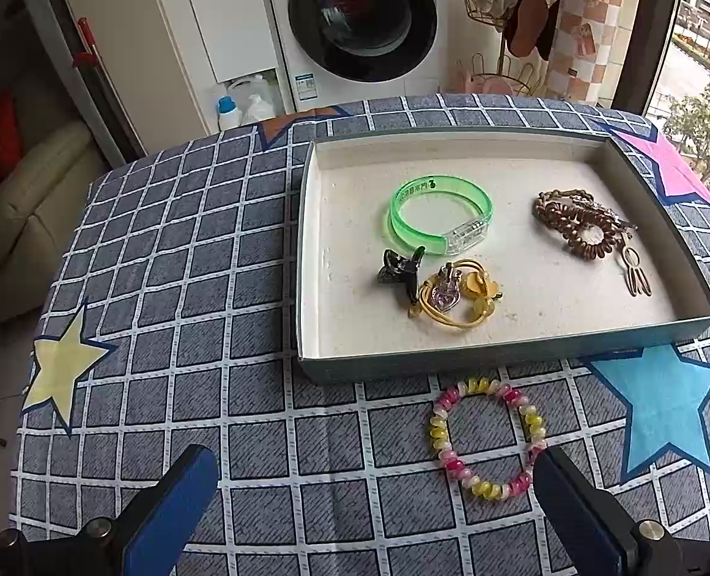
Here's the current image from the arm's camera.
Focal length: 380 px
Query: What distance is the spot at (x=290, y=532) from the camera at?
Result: 6.7 inches, roughly.
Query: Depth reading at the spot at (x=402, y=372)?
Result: Looks like 8.0 inches.
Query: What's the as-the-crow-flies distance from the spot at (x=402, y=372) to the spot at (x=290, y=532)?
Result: I'd say 4.3 inches.
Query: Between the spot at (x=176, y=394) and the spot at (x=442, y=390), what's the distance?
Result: It comes to 6.8 inches.
